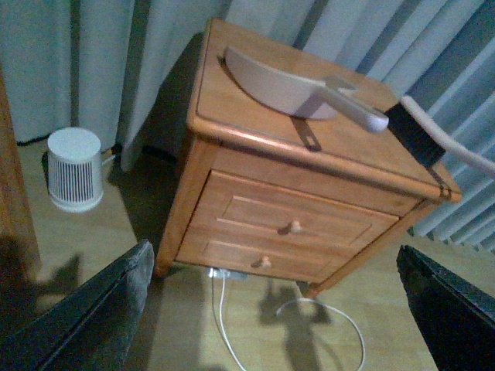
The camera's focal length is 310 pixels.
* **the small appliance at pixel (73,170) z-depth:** 70.3 centimetres
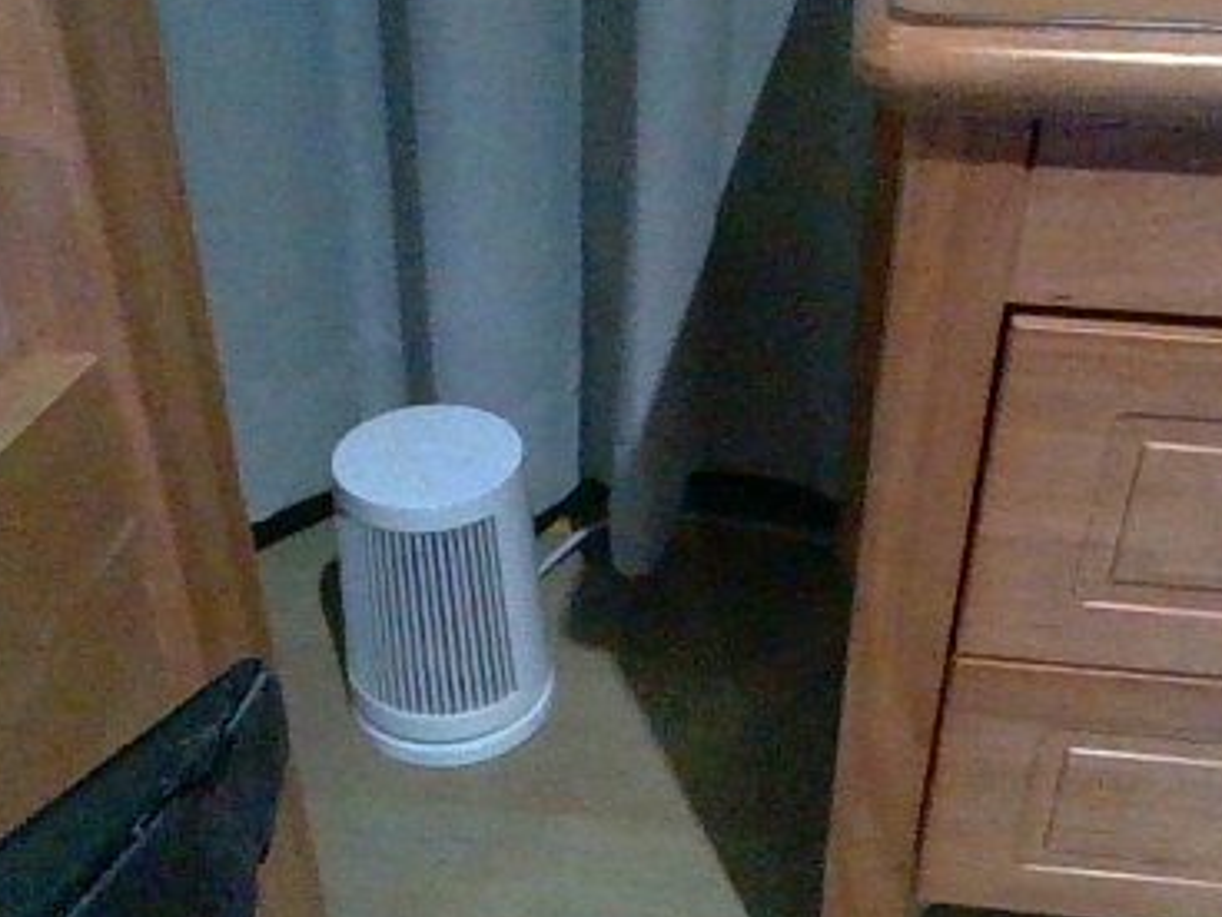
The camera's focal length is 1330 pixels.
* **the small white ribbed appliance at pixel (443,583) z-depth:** 76.5 centimetres
